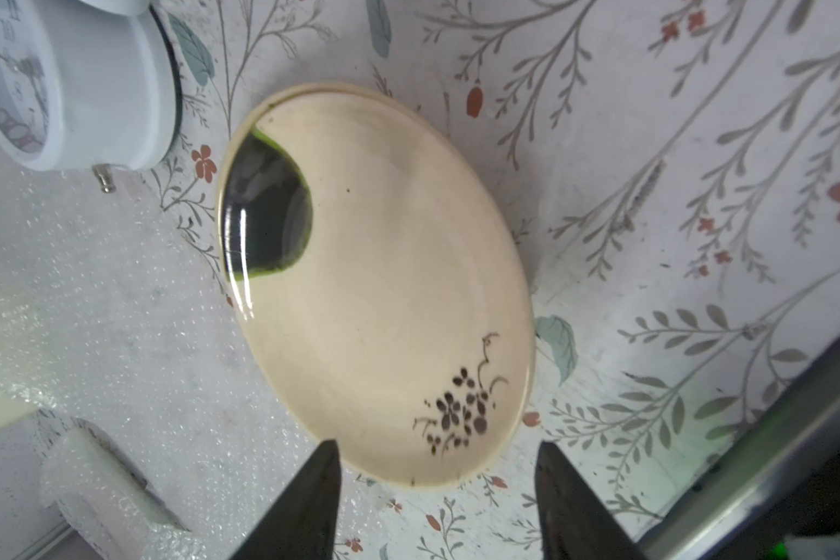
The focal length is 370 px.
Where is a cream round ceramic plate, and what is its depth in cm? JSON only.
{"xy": [374, 273], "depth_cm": 15.5}
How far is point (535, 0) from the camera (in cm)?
10.6
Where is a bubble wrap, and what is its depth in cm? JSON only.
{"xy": [73, 314], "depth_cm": 33.2}
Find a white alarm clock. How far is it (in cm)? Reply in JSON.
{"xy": [59, 40], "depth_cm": 14.0}
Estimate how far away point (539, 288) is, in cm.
13.5
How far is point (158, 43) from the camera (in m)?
0.168
